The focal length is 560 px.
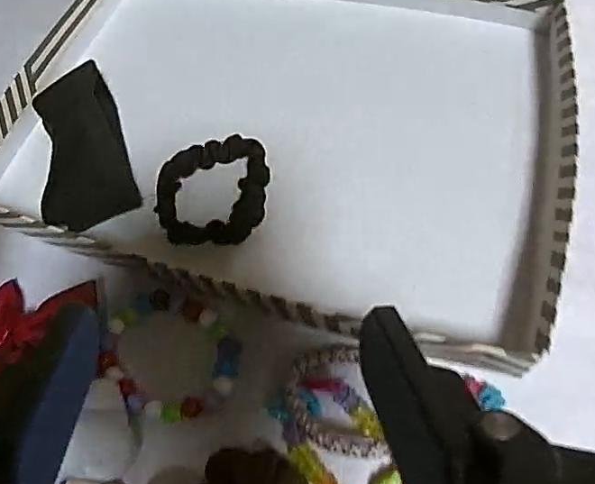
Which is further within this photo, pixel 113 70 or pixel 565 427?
pixel 113 70

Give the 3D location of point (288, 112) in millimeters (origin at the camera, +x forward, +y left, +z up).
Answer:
(310, 4, 74)

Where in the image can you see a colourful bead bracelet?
(171, 363)

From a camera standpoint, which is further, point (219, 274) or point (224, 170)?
point (224, 170)

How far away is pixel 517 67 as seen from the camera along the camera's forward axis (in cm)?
30.4

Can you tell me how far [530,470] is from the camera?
0.07 m

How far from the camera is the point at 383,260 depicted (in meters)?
0.26

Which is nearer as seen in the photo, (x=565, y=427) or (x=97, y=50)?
(x=565, y=427)

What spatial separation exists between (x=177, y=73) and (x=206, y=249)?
13.2cm

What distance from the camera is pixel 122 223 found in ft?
0.94

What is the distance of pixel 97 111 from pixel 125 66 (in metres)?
0.07

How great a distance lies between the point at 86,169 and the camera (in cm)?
27.4

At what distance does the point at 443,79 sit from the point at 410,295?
0.441 feet

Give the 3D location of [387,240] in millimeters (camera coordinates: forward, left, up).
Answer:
(266, -44, 0)

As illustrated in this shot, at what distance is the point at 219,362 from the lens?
0.25m

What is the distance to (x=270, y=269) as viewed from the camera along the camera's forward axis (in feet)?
0.88

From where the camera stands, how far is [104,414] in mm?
220

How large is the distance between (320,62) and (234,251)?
133 millimetres
